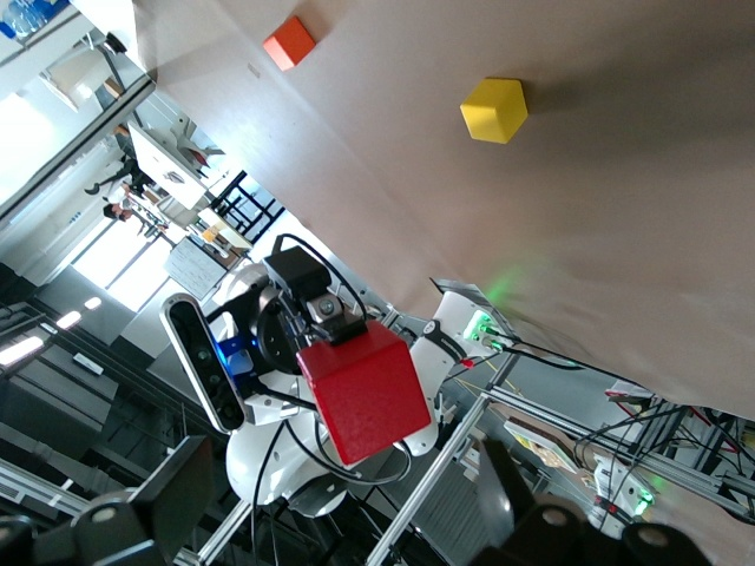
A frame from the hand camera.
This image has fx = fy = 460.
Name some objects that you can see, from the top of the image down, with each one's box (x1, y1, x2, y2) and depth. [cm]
- orange cube: [263, 17, 315, 71]; 67.5 cm
- yellow cube: [460, 78, 528, 144]; 48.9 cm

